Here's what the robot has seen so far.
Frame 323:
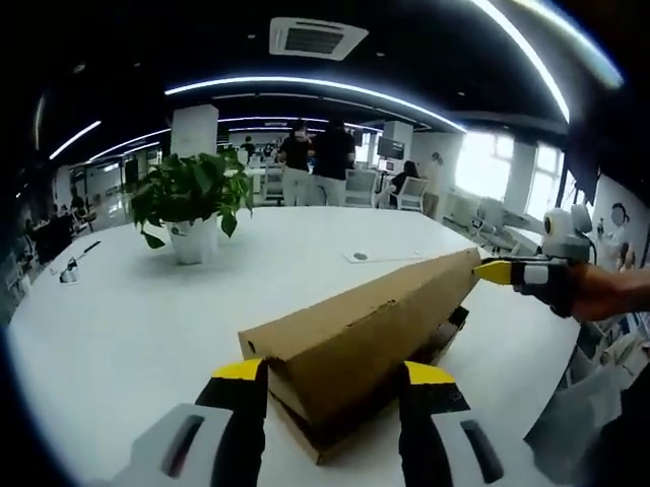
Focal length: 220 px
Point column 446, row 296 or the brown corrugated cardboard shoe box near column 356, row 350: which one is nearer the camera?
The brown corrugated cardboard shoe box near column 356, row 350.

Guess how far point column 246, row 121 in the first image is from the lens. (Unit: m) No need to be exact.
4.7 m.

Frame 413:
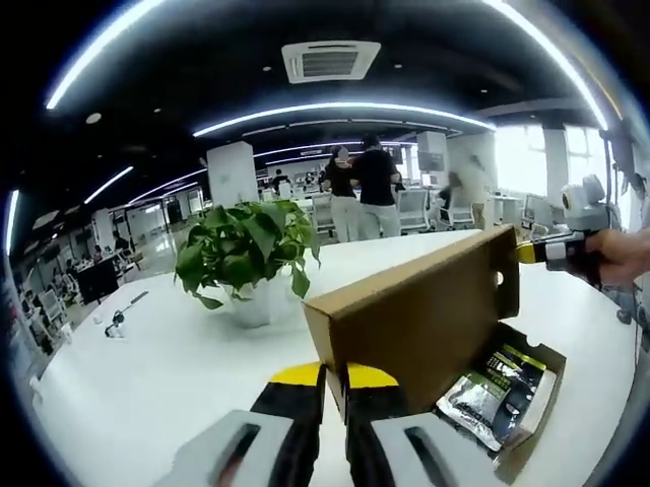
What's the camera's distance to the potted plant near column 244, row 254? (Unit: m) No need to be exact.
0.4 m.

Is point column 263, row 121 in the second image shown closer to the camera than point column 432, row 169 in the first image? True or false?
False.

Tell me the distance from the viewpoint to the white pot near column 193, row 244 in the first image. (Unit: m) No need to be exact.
0.5 m.

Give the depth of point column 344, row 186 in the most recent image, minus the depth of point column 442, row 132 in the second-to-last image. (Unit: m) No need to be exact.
-1.8 m.

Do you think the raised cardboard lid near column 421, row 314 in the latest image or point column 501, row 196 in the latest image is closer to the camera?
The raised cardboard lid near column 421, row 314 in the latest image.

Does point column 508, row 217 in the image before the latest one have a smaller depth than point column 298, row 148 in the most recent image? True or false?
True.

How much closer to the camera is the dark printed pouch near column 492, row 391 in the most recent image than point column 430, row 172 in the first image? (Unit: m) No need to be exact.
2.8 m.

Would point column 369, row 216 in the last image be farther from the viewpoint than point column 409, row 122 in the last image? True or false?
False.

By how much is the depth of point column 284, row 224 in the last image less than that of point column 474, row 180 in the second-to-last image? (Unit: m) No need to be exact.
3.5 m.

